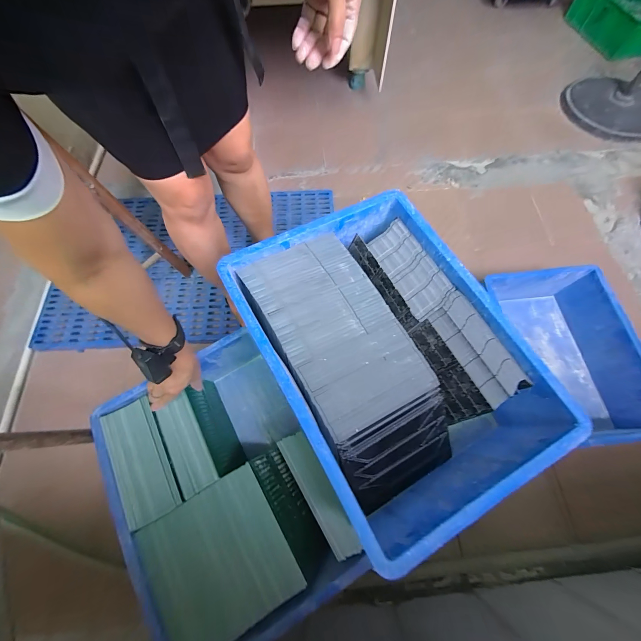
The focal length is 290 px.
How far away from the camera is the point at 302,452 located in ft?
1.706

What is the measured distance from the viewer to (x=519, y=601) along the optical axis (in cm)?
62.0

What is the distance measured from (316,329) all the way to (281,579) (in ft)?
1.320

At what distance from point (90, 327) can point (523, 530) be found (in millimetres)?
1373

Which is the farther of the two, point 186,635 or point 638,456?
point 638,456

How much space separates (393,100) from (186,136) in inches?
70.52

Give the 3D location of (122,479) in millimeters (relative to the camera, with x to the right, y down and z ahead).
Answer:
(-347, 279, 506)

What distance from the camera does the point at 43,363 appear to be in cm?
90.8

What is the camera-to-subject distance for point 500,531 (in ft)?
2.456

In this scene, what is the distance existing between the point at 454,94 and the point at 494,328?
1.903 m

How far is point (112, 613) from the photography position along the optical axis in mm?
673

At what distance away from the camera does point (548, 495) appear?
2.518 ft

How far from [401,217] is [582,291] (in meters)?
0.754

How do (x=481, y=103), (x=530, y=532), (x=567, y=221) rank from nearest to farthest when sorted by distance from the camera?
1. (x=530, y=532)
2. (x=567, y=221)
3. (x=481, y=103)

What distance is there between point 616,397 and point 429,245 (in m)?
0.774

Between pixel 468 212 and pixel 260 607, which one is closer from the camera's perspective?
pixel 260 607

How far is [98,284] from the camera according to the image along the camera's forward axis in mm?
325

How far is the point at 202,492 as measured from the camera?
0.503 m

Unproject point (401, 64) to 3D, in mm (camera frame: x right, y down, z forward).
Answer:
(490, -1543, 1742)

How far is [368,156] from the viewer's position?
131.7 cm

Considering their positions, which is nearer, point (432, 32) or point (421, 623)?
point (421, 623)

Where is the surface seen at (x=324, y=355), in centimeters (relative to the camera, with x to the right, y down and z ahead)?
(0.6, 5.2, 43.2)

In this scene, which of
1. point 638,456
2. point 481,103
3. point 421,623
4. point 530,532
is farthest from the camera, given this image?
point 481,103
